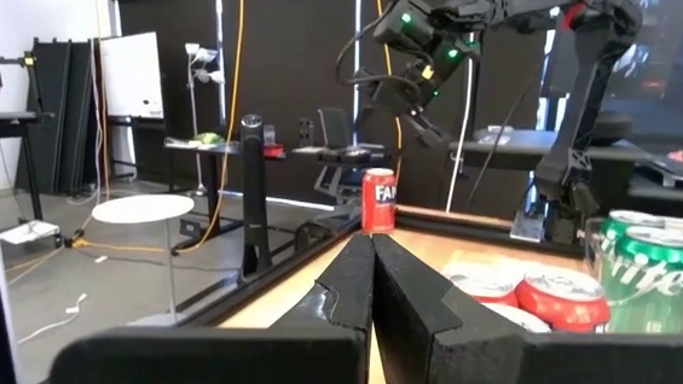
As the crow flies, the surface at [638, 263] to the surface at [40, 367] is 2.24 metres.
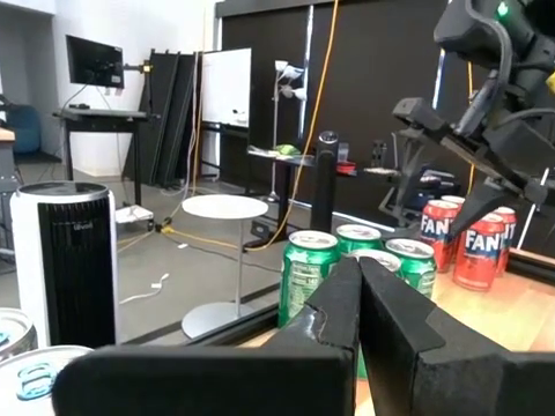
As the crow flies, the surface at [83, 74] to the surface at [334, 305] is 3.34 metres.
